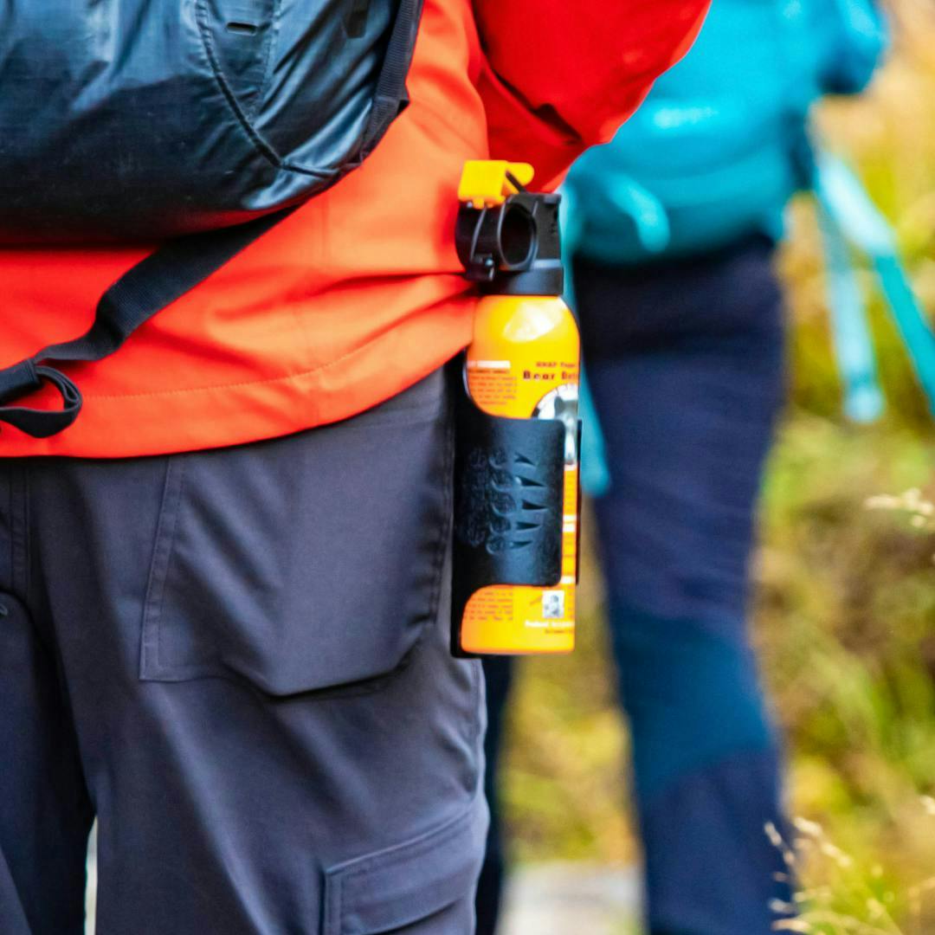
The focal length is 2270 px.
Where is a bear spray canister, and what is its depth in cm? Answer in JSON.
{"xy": [520, 390], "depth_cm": 104.6}
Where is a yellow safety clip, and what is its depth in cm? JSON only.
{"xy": [492, 182], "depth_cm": 102.4}
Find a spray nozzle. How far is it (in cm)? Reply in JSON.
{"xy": [507, 231], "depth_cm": 105.7}
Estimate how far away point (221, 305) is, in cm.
99.5
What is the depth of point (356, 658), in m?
1.028
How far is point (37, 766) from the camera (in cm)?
104.5
